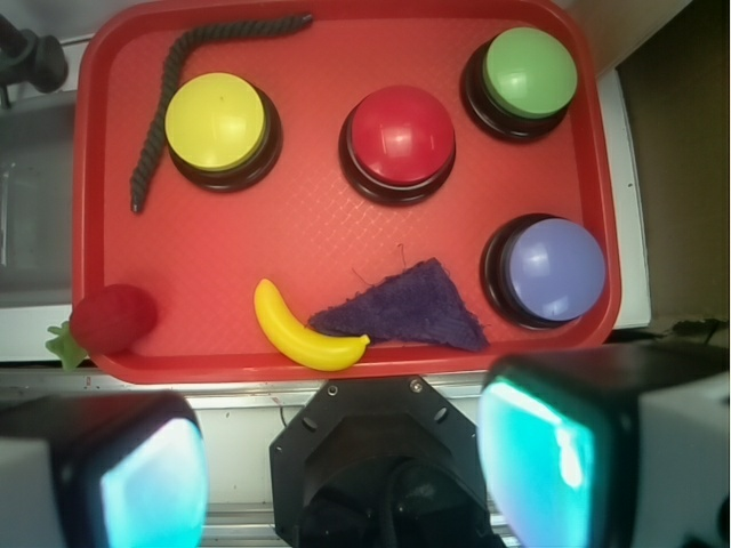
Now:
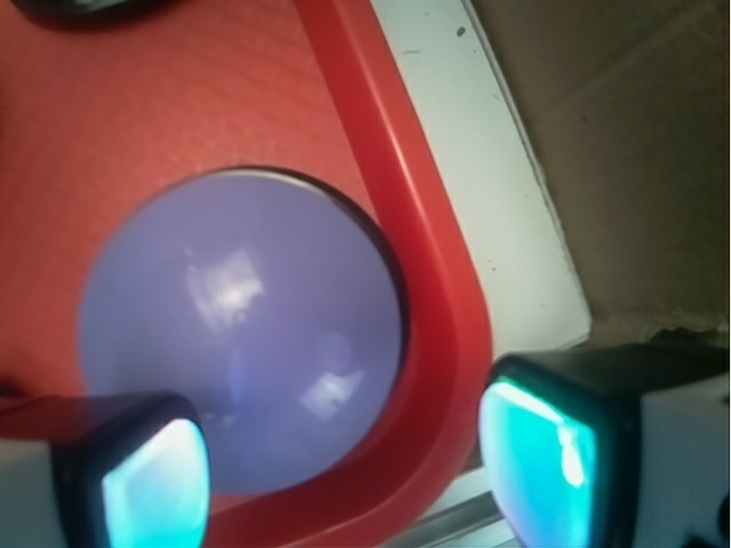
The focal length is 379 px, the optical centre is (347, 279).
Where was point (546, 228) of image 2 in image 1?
[642, 275]
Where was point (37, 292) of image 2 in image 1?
[455, 237]
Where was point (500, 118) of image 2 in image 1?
[636, 226]
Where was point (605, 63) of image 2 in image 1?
[682, 221]
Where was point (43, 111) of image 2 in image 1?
[473, 169]
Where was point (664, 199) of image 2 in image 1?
[690, 271]
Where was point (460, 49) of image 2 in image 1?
[628, 194]
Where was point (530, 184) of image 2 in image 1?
[641, 255]
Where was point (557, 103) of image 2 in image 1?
[661, 228]
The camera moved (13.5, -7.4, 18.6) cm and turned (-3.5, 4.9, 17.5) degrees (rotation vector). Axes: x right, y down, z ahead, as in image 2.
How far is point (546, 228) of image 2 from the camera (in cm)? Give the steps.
In image 1: (642, 275)
Lens distortion: too large to triangulate
Depth by eye ≈ 12.8 cm
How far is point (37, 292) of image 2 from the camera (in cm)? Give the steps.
In image 1: (455, 237)
Lens distortion: too large to triangulate
Depth by eye ≈ 10.6 cm
